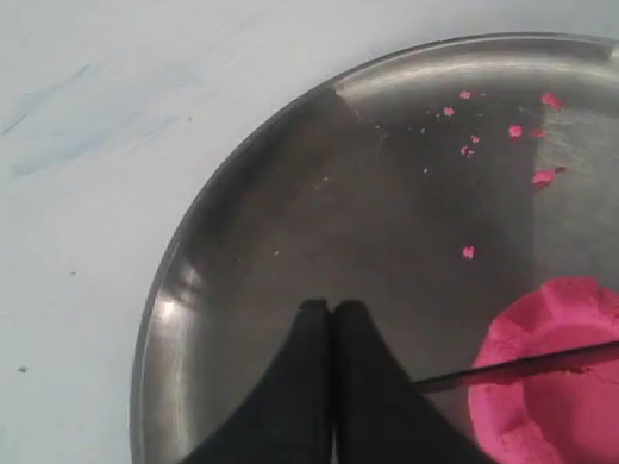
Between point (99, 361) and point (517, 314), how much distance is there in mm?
148

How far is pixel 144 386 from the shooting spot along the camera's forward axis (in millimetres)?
213

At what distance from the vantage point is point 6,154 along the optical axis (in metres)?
0.285

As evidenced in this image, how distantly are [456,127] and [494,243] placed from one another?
0.053 meters

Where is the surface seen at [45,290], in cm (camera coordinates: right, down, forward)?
(-10.5, 2.3, 24.1)

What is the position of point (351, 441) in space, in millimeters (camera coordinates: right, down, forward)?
(5, 25, 72)

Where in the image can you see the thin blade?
(552, 358)

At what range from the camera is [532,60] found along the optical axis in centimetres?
23.4

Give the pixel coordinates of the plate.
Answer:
(304, 179)

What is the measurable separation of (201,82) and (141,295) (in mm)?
114

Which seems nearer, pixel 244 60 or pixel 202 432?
pixel 202 432

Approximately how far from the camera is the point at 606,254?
198mm

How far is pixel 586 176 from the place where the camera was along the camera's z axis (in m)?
0.212

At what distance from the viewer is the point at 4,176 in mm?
277

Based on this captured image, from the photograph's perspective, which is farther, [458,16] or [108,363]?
[458,16]

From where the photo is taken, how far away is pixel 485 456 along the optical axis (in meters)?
0.069

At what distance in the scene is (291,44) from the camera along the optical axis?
291mm

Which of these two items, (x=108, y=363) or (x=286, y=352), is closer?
(x=286, y=352)

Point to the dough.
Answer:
(594, 417)
